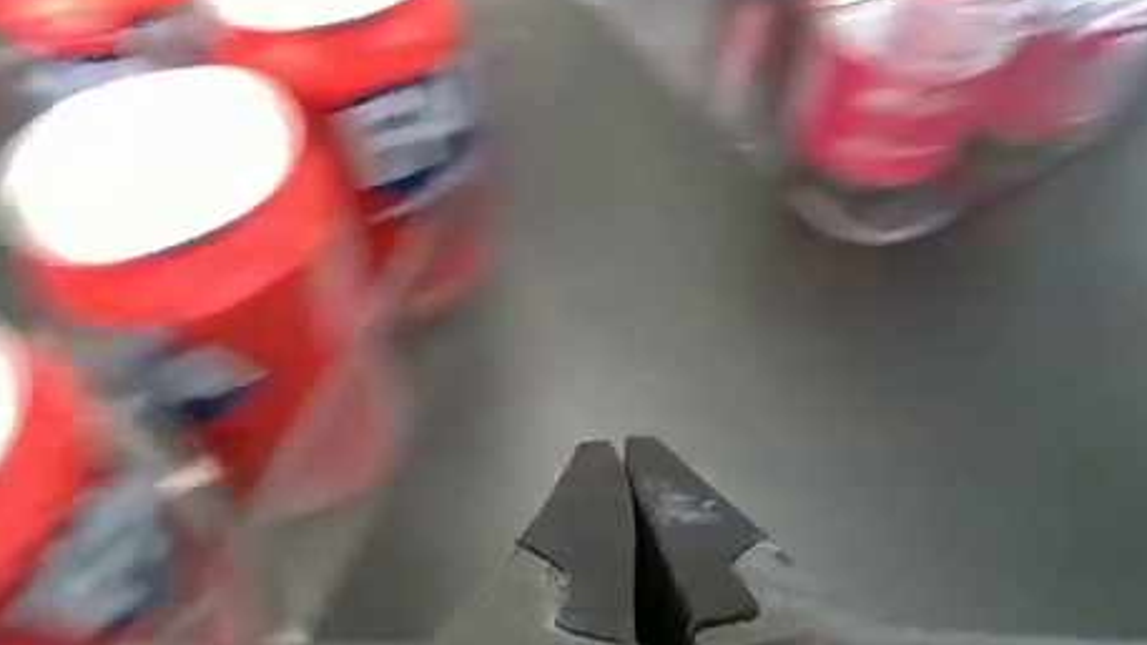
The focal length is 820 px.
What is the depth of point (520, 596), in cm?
6.5
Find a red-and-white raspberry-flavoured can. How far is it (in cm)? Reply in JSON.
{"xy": [176, 224], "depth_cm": 15.3}
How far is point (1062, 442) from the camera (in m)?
0.26
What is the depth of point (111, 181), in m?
0.16
